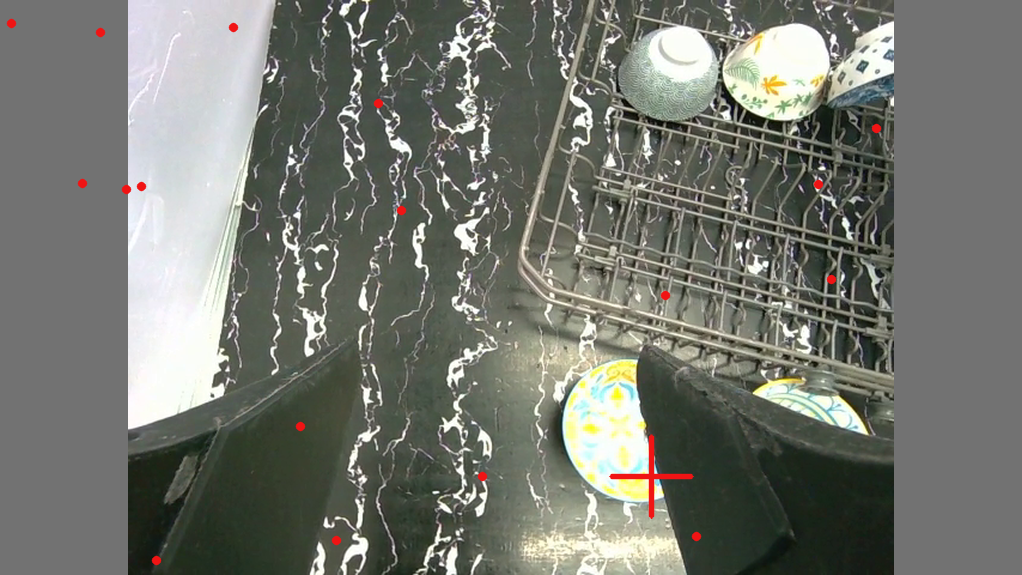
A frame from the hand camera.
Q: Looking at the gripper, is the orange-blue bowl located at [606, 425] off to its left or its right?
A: The orange-blue bowl located at [606, 425]? right.
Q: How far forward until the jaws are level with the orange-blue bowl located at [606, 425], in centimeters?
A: It's 11.0 cm.
